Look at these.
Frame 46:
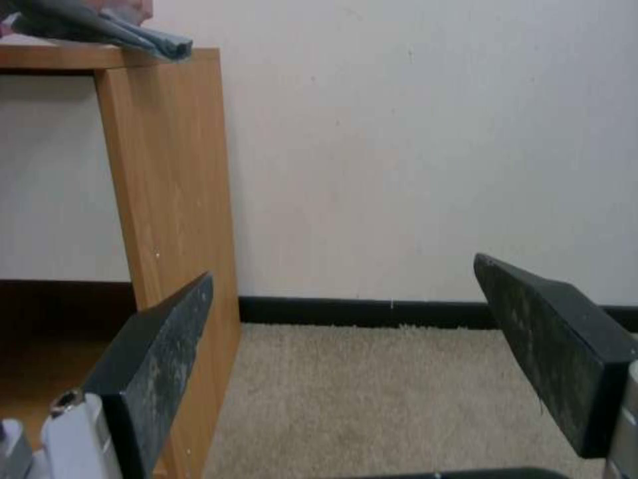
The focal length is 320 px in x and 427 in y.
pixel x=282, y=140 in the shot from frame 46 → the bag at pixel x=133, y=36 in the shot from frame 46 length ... 38 centimeters.
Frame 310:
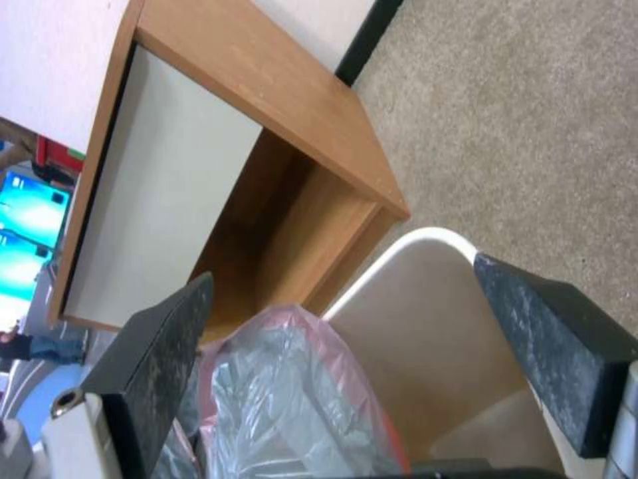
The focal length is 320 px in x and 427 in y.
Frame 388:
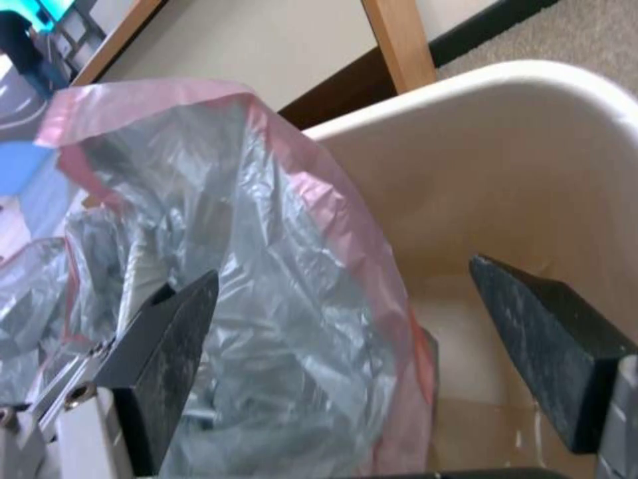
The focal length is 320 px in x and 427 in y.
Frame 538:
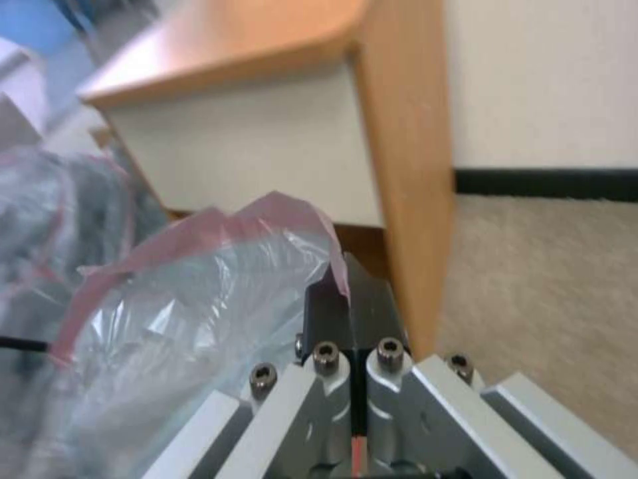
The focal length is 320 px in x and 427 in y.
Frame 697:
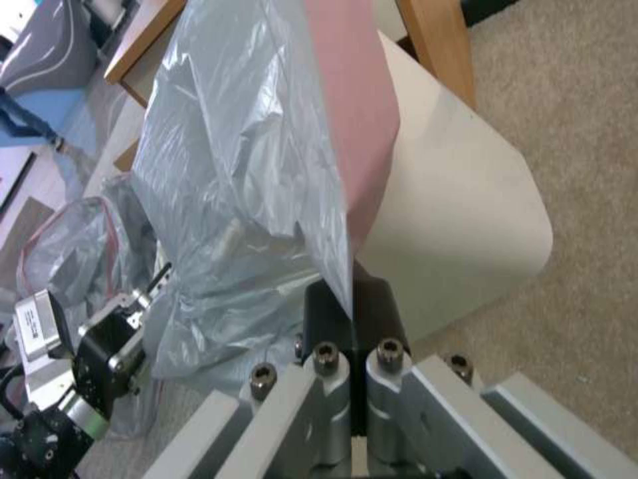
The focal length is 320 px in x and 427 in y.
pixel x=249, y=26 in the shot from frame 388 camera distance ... 36 centimeters.
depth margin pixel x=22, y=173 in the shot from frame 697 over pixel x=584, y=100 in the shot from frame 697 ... 380 centimeters.
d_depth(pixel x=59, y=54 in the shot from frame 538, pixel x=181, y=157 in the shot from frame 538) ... 350 centimeters.
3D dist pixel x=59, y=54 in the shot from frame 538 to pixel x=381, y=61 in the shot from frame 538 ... 515 centimeters.
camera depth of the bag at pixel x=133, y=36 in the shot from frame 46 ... 29 centimeters.
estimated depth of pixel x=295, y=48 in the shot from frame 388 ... 38 centimeters.
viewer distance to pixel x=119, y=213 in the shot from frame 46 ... 31 centimeters.
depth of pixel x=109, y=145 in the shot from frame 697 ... 264 centimeters.
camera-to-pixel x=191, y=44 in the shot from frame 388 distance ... 38 centimeters.
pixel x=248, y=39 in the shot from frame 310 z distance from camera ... 50 centimeters.
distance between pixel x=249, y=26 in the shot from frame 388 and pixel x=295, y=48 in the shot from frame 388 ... 5 centimeters.
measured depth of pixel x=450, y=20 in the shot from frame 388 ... 71 centimeters.
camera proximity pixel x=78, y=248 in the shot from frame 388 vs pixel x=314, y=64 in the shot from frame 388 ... Pixel x=314, y=64 in the shot from frame 388.
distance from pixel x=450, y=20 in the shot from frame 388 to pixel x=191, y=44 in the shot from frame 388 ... 58 centimeters.
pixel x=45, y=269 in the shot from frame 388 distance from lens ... 89 centimeters.
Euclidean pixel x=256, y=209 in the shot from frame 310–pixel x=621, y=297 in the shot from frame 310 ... 73 centimeters.
